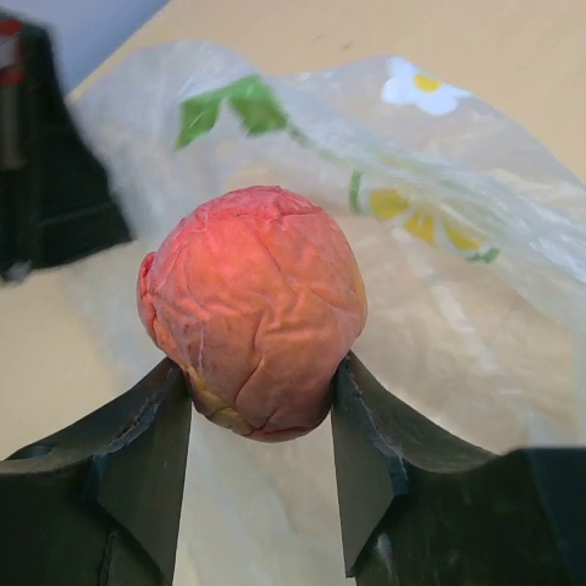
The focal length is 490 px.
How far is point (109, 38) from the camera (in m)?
0.61
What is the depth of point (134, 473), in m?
0.09
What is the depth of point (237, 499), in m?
0.29
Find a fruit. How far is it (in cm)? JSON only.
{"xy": [255, 311], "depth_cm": 11.2}
